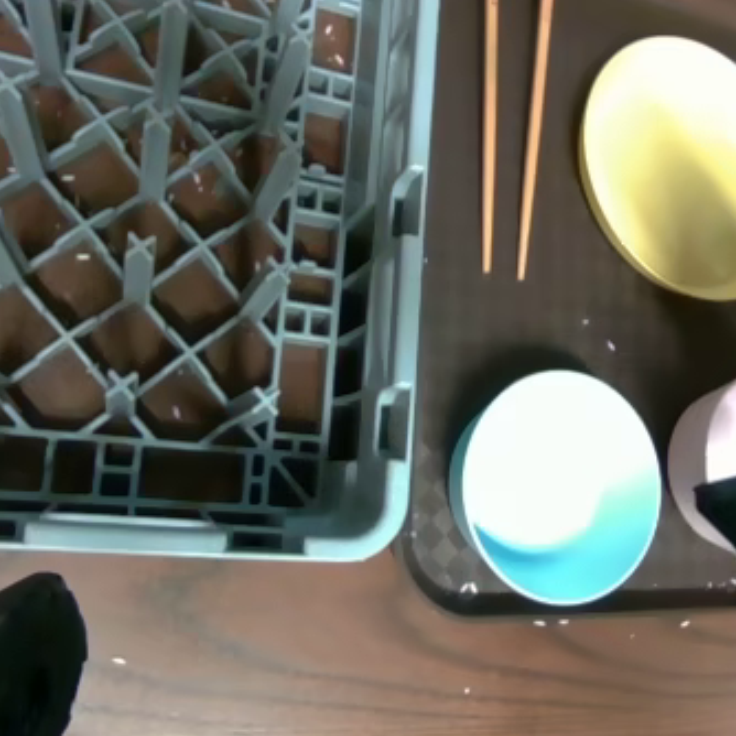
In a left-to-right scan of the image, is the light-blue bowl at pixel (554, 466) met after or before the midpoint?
after
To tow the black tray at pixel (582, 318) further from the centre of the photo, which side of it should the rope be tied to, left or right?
right
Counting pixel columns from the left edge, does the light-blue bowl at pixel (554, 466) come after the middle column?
yes
